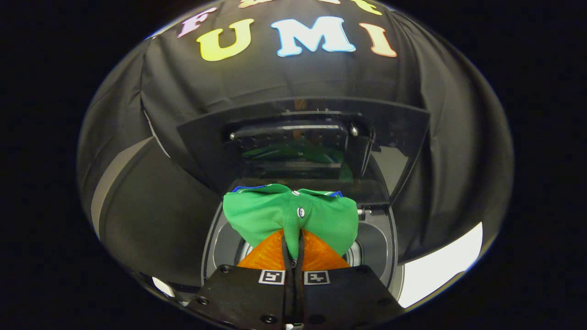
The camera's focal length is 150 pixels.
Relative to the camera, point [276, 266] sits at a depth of 8 centimetres.
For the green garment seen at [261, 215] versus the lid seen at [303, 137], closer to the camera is the green garment.
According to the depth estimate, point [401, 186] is 23 centimetres from the camera.
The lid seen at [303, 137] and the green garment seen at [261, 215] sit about 11 centimetres from each other.
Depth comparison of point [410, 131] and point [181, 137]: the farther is point [181, 137].
